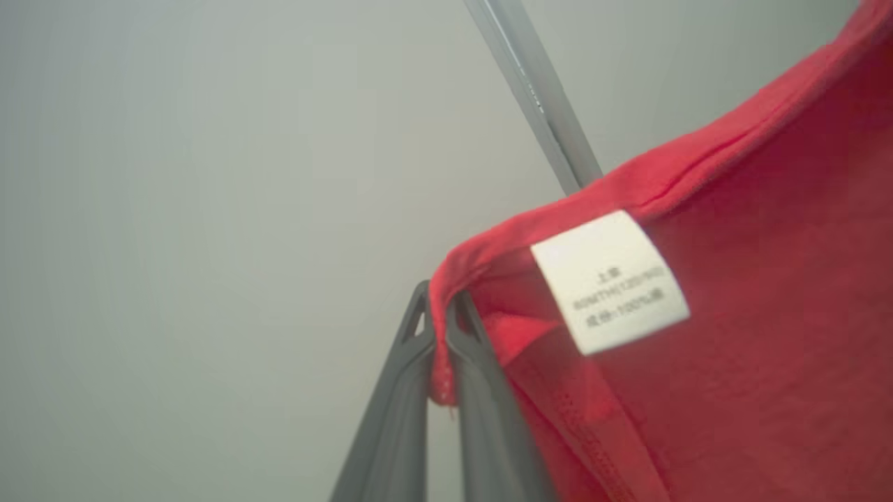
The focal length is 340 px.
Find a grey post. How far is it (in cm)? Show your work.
Position in the image: (530, 90)
Opposite edges: (515, 98), (558, 76)
Size in the image = √((558 - 515)² + (98 - 76)²) = 48 px
Actual size ≈ 7.4 cm
Distance = focal length · actual size / size in the image = 340 · 7.4 / 48 = 52.4 cm
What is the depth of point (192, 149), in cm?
38.5
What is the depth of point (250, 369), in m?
0.431
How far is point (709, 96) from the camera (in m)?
0.580
